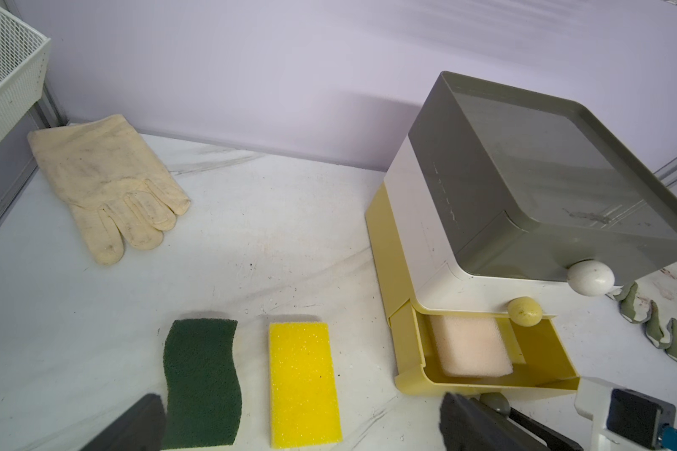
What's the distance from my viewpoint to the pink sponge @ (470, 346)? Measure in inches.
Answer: Roughly 12.2 in from the viewpoint.
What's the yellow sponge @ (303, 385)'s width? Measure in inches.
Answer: My estimate is 2.8 in.
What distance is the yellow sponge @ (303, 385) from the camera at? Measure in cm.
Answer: Around 29.7 cm.
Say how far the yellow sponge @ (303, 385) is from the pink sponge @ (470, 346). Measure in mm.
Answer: Best guess: 185 mm.
